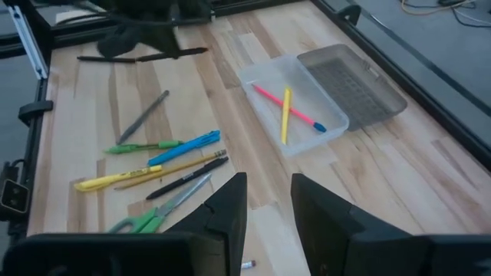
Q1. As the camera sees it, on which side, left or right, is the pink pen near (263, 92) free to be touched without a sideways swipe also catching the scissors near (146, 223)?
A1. Right.

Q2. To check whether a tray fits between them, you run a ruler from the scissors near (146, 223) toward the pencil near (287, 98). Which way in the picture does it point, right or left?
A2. Right.

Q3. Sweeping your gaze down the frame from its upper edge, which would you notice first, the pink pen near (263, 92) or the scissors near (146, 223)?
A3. The pink pen.

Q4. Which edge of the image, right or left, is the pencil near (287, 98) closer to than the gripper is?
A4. Right.

